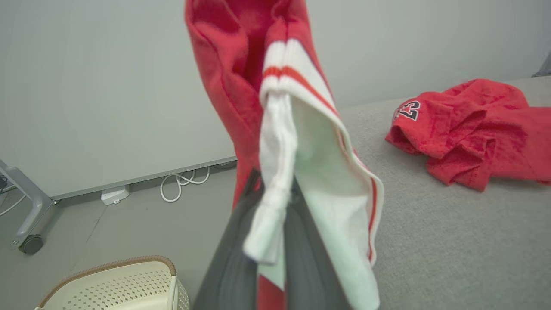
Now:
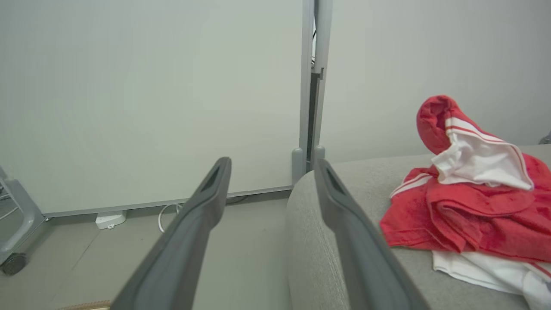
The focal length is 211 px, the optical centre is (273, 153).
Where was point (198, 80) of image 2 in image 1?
[173, 45]
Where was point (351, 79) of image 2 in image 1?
[334, 27]
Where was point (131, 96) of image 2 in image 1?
[109, 69]
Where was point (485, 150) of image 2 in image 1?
moved
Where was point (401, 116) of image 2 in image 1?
[389, 63]
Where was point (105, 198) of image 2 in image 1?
[105, 175]
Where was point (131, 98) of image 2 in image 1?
[109, 71]
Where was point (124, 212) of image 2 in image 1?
[126, 186]
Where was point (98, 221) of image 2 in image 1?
[103, 198]
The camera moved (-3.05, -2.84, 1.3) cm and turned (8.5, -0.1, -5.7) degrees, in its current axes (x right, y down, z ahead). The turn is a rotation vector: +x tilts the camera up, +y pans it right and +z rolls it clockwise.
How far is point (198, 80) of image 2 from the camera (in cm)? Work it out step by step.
In image 1: (173, 45)
Lens distortion: small
Without the rotation = (173, 45) rotated by (-8.5, 0.1, 5.7) degrees = (189, 73)
Disparity in x = 189 - 198 = -9 px, too small to triangulate
Depth ≈ 57.4 cm
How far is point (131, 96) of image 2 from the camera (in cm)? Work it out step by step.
In image 1: (109, 69)
Lens distortion: small
Without the rotation = (109, 69) rotated by (-8.5, 0.1, 5.7) degrees = (125, 89)
Disparity in y = 89 - 96 = -7 px, too small to triangulate
Depth ≈ 56.7 cm
